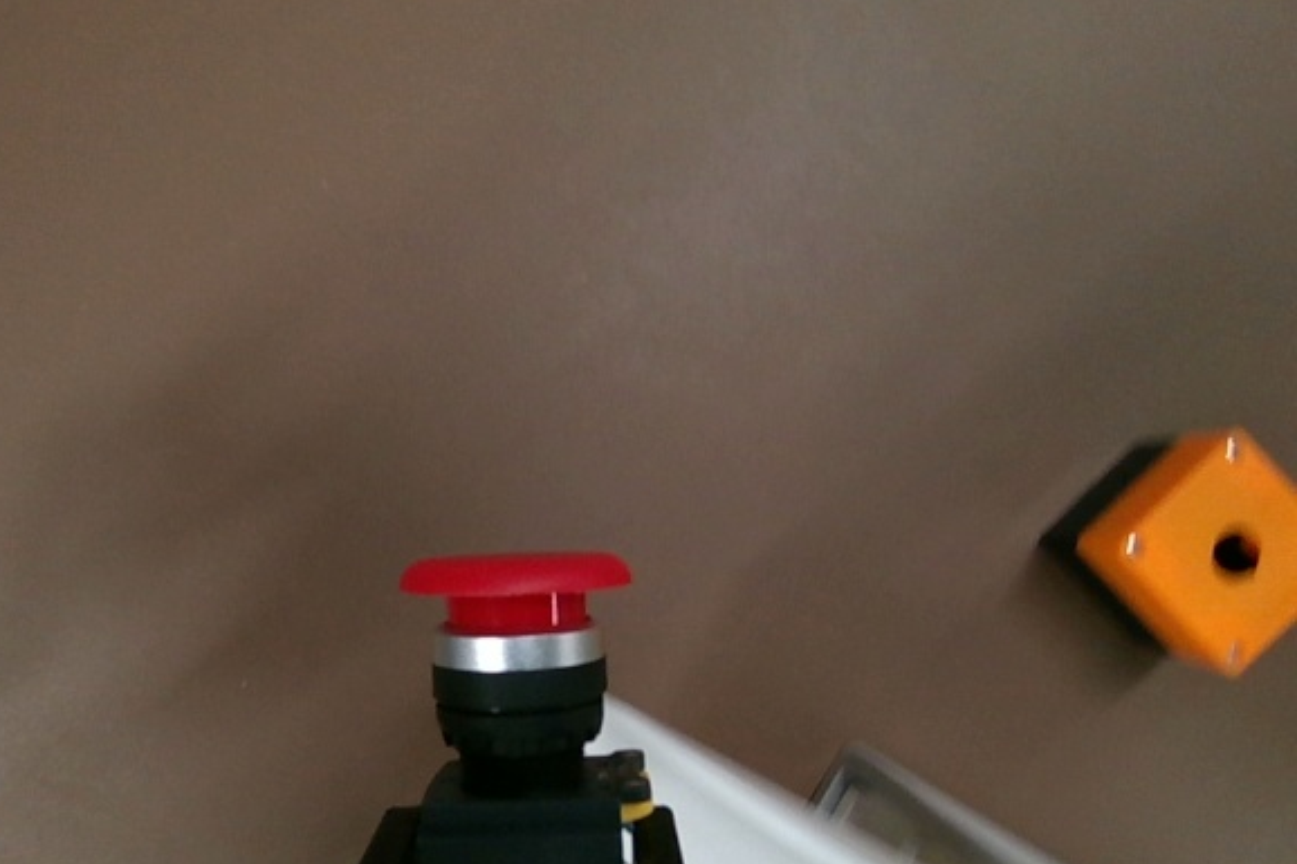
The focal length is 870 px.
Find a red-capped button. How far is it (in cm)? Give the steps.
Location: (501, 593)
Edge pixels: (515, 556), (517, 634)
Size in pixels = √((517 − 515)² + (634 − 556)²) = 78 px
Physical size ≈ 1.3 cm
Distance = focal length × physical size ÷ size in pixels = 870 × 1.3 ÷ 78 = 14.5 cm
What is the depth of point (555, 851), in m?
0.134
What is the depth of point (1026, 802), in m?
0.435
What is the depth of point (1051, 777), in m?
0.435
